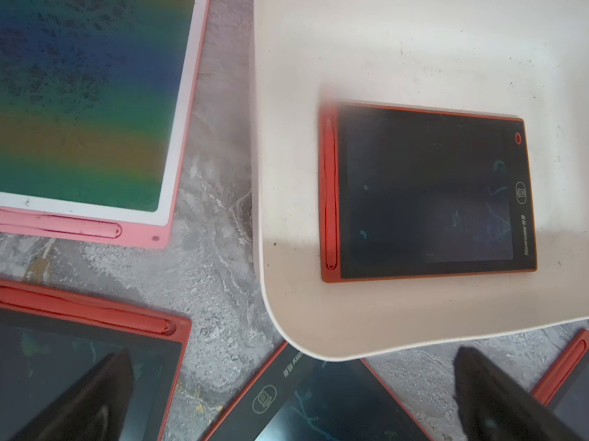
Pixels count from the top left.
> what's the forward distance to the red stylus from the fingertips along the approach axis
18.3 cm
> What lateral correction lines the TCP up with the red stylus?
3.2 cm to the right
